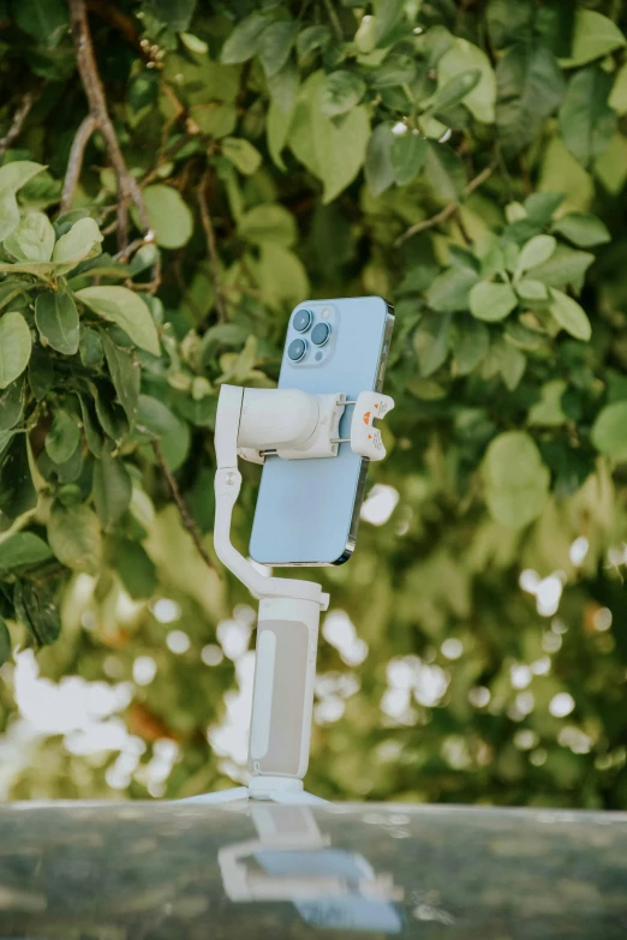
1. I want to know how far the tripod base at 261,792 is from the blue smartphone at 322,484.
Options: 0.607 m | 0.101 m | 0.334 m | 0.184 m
0.184 m
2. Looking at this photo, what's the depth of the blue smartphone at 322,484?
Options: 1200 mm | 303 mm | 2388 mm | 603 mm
1200 mm
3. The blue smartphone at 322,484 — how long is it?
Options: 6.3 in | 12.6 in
6.3 in
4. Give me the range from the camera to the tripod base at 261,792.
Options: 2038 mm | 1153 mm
1153 mm
